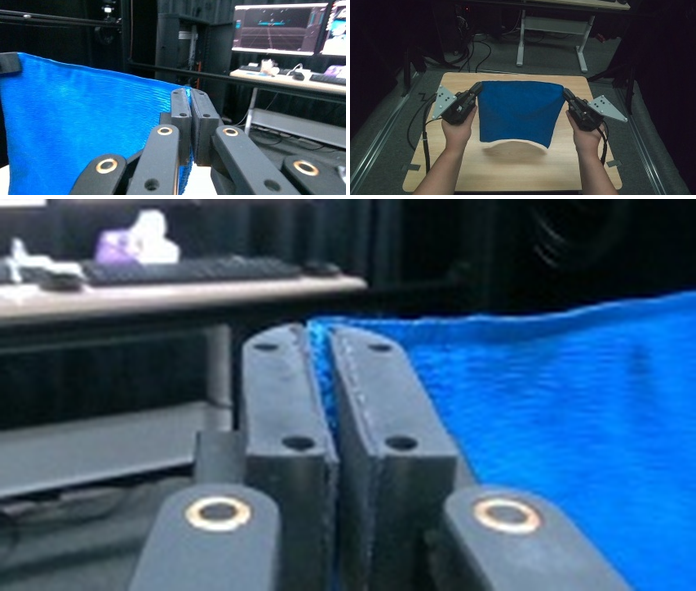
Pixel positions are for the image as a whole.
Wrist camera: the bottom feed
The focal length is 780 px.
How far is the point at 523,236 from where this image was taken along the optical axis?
160.1 cm

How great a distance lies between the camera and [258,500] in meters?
0.07

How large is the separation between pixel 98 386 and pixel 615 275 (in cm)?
131.7

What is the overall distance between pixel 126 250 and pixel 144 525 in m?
0.82

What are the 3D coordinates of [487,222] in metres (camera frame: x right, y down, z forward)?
(0.263, -0.337, 1.537)

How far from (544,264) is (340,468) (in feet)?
5.24

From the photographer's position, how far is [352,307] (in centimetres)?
144.2

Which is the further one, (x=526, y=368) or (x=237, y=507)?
(x=526, y=368)

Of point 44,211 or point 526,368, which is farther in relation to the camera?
point 44,211

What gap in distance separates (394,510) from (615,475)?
0.13 meters

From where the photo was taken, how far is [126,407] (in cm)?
214.1

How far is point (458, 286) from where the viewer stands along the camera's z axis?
159.4cm

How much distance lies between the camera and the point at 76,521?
2.02m

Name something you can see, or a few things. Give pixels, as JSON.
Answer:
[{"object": "desk", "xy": [73, 297]}]

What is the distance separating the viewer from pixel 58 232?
161.9 cm

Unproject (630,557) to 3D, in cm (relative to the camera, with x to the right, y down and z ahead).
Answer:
(6.6, 3.8, 19.8)

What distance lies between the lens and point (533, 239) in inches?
63.17

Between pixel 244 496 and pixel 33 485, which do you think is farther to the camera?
pixel 33 485
